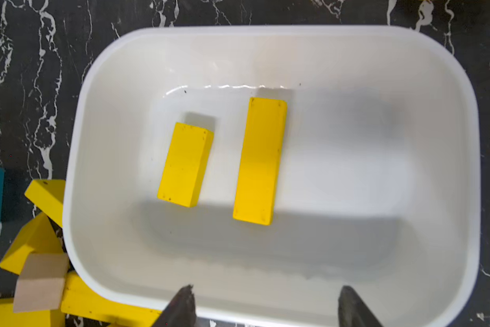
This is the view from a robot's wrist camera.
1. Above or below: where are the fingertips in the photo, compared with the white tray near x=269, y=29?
below
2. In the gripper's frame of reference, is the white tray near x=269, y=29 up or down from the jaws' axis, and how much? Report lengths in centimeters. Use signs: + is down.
-7.7
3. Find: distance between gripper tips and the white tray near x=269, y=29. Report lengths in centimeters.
13.8
